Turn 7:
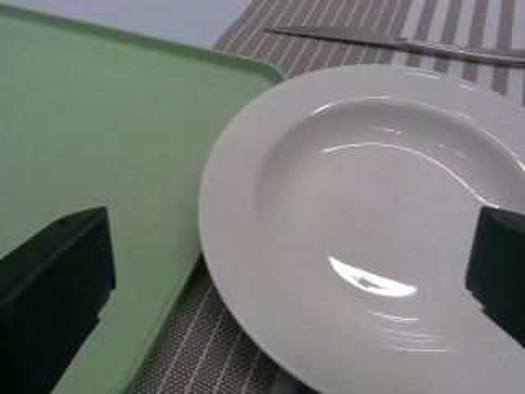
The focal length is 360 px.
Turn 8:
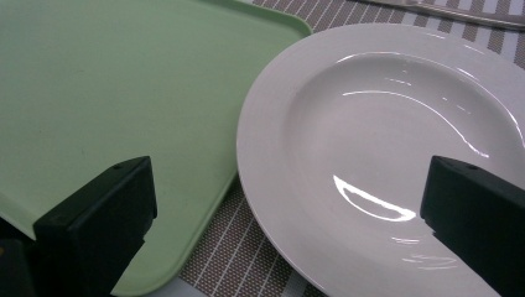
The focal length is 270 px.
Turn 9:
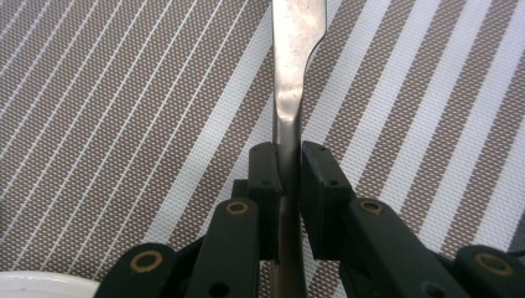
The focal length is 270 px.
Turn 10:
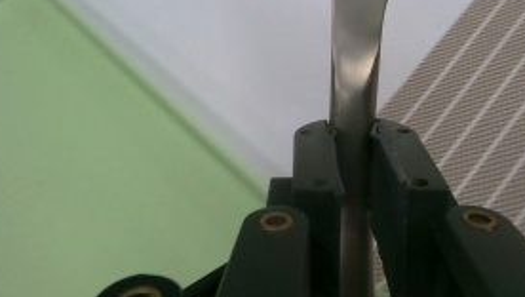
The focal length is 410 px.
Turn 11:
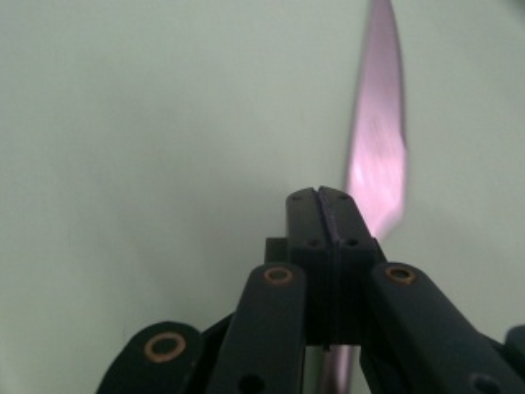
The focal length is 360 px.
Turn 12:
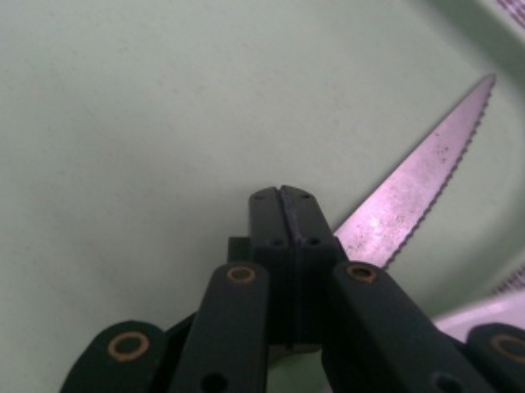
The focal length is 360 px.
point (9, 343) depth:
11.6 cm
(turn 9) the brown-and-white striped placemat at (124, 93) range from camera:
14.1 cm
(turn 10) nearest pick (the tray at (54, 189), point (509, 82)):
point (509, 82)
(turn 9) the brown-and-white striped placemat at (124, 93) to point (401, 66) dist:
14.4 cm
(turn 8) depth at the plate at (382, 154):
19.7 cm
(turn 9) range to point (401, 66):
13.6 cm
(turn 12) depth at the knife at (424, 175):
11.0 cm
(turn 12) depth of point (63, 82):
11.9 cm
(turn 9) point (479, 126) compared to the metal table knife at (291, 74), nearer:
the metal table knife at (291, 74)
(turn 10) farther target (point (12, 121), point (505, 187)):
point (12, 121)
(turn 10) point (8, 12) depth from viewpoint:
31.9 cm
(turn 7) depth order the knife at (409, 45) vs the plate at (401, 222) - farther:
the knife
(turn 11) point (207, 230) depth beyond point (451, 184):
2.0 cm
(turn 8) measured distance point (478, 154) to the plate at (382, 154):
6.7 cm
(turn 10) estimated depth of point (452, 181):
17.2 cm
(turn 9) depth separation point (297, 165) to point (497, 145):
3.1 cm
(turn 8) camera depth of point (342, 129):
20.6 cm
